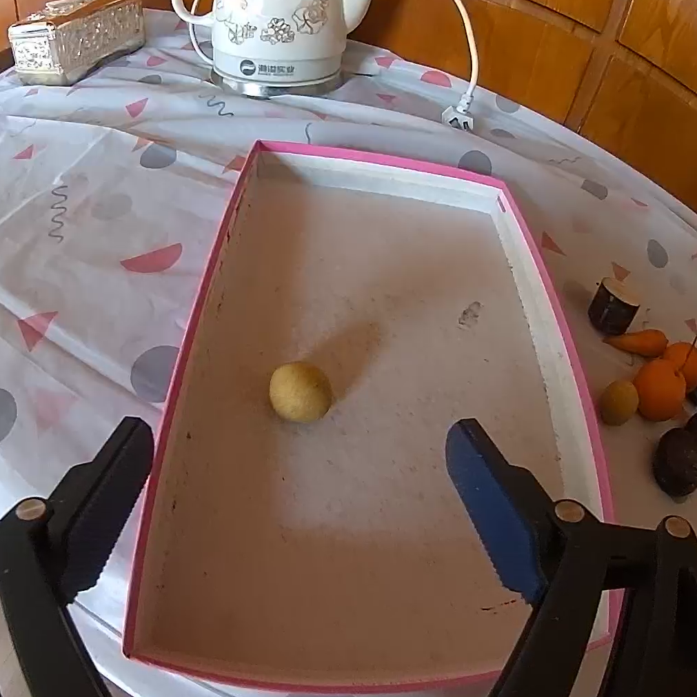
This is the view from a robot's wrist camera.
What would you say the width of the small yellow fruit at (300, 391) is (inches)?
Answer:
1 inch
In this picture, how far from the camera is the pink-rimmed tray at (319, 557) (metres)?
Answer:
Estimated at 0.15 metres.
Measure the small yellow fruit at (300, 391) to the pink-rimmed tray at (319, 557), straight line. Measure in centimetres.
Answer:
Best guess: 7 centimetres.
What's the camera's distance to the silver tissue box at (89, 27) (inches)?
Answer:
About 16 inches from the camera.
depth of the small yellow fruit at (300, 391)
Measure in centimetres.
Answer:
Roughly 17 centimetres from the viewpoint.
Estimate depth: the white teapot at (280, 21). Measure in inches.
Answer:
Approximately 14 inches.
